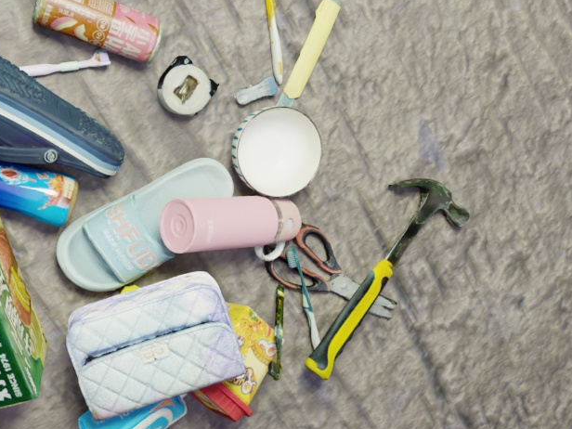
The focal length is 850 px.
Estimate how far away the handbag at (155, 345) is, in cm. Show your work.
Edges: (73, 367), (230, 318)
Real size parallel to the image plane ≈ 19.2 cm
Size in the image = √((230 − 73)² + (367 − 318)²) = 164 px
Depth = focal length × real size ÷ size in the image = 850 × 19.2 ÷ 164 = 99.5 cm
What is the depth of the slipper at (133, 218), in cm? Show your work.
Edges: (63, 272), (233, 183)
Real size parallel to the image plane ≈ 24.1 cm
Size in the image = √((233 − 63)² + (272 − 183)²) = 192 px
Depth = focal length × real size ÷ size in the image = 850 × 24.1 ÷ 192 = 106.7 cm
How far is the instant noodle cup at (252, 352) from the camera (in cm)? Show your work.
Edges: (280, 291), (228, 419)
Real size parallel to the image plane ≈ 18.0 cm
Size in the image = √((280 − 228)² + (419 − 291)²) = 138 px
Depth = focal length × real size ÷ size in the image = 850 × 18.0 ÷ 138 = 110.9 cm
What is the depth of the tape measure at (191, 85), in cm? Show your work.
Edges: (164, 70), (205, 107)
Real size parallel to the image plane ≈ 6.9 cm
Size in the image = √((205 − 164)² + (107 − 70)²) = 55 px
Depth = focal length × real size ÷ size in the image = 850 × 6.9 ÷ 55 = 106.6 cm
